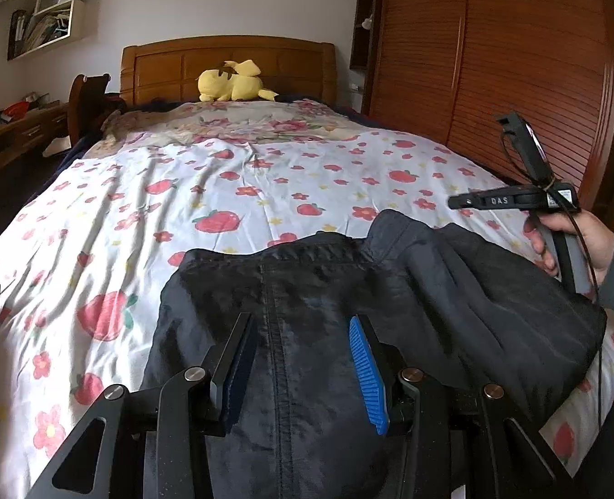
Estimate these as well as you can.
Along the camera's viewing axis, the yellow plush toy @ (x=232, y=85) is 141.6 cm out.
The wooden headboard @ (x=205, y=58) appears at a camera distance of 143.5 cm.
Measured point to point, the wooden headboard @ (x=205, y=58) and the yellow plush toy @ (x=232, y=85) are 34.8 cm apart.
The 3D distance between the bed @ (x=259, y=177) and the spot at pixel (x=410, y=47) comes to 142.2 cm.
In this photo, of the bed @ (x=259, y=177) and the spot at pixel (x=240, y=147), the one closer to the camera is the bed @ (x=259, y=177).
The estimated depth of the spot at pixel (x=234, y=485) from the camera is 10.5 cm.
